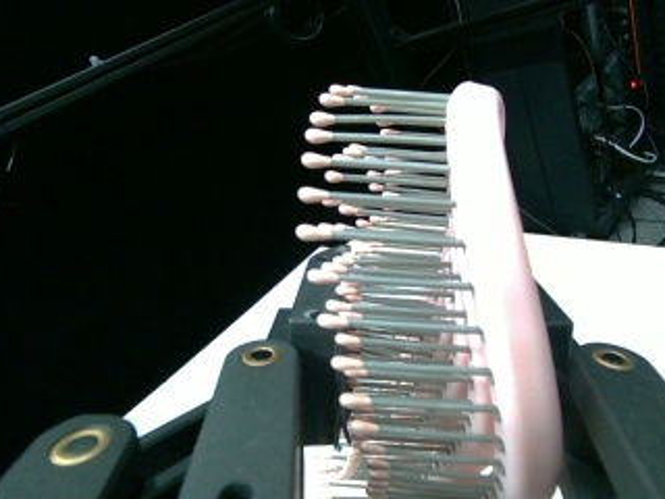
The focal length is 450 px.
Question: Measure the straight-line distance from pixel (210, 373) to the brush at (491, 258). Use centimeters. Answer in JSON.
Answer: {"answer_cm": 44.9}

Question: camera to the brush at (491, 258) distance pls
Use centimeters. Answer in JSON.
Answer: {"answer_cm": 6.6}

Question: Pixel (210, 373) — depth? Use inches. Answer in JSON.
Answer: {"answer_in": 18.6}

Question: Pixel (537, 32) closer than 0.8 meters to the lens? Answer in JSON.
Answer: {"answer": false}

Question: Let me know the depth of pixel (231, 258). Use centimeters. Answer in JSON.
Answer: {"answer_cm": 109.3}

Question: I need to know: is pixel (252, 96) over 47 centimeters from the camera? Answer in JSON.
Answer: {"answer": true}

